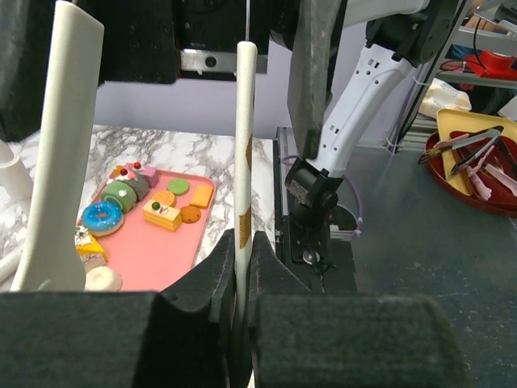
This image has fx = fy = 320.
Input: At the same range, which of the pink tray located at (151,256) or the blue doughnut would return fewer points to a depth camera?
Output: The blue doughnut.
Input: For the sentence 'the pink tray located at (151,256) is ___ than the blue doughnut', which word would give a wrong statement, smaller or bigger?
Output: Smaller.
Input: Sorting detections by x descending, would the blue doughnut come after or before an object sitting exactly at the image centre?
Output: After.
